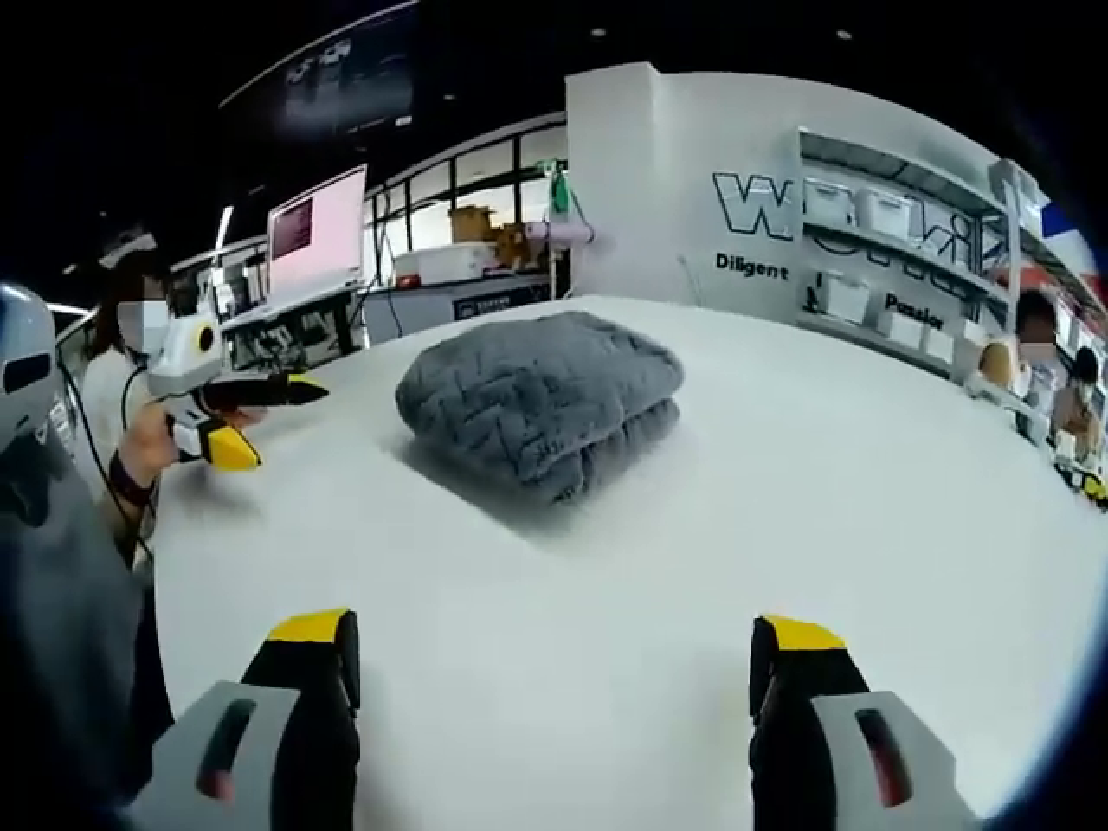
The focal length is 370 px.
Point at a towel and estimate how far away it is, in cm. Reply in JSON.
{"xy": [539, 400], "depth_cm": 19.3}
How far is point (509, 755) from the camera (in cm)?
8.8
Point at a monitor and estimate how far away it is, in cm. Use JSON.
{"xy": [317, 227], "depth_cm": 53.5}
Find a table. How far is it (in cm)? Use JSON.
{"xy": [866, 485], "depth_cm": 20.5}
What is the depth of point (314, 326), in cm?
335.9
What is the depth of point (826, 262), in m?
1.67
